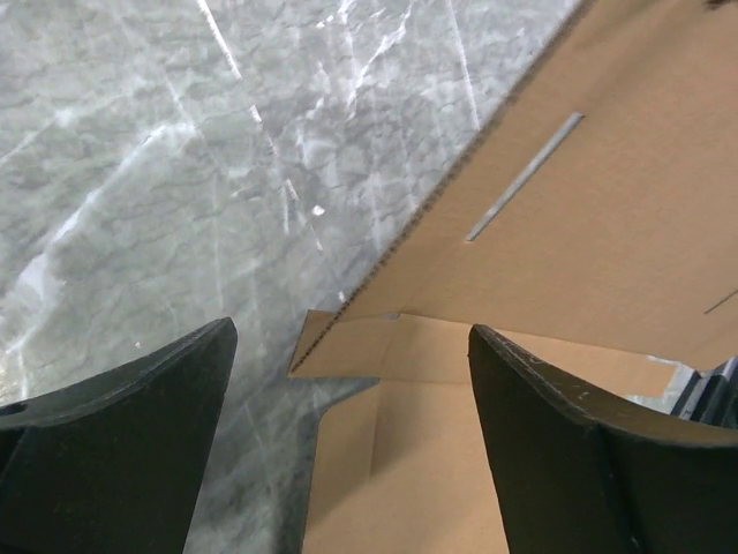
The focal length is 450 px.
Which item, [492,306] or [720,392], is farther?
[720,392]

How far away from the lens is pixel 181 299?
0.181 meters

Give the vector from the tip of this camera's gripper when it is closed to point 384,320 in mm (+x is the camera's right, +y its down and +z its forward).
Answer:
(12, -2, 23)

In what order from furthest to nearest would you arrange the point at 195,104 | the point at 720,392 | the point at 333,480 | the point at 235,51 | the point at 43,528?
the point at 720,392, the point at 235,51, the point at 195,104, the point at 333,480, the point at 43,528

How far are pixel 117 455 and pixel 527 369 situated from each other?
8.6 cm

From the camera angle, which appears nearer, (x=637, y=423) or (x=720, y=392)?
(x=637, y=423)

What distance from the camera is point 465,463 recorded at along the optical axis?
8.27 inches

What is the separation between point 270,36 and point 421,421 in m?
0.213

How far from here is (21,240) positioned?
15.6 centimetres

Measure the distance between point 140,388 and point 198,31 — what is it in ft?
0.638

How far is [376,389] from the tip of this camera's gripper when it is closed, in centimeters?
5.2

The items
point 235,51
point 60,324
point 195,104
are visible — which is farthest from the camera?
point 235,51

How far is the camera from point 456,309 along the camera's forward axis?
0.604ft

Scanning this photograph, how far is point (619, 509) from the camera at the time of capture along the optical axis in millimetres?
63

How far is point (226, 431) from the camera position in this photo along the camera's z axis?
0.177 m

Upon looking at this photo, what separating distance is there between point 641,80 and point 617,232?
0.229 feet

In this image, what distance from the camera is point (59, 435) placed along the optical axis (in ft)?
0.221

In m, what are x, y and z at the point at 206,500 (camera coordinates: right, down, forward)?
(-0.060, 0.082, 0.167)

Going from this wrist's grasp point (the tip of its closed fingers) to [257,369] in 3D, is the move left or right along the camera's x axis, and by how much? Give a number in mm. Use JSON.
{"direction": "left", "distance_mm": 40}

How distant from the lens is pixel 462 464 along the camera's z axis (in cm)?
20.9

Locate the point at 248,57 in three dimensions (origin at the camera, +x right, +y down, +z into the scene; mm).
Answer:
(-61, -114, 230)

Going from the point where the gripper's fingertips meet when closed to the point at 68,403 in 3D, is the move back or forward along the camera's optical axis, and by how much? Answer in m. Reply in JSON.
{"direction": "back", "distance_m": 0.069}

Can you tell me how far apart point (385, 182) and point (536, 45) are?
26.7 cm

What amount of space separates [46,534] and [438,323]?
0.144 meters

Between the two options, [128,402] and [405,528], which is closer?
[128,402]

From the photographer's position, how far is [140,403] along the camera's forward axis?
0.091 m

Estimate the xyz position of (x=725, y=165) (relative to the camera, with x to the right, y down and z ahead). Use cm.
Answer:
(12.6, -4.0, 15.7)
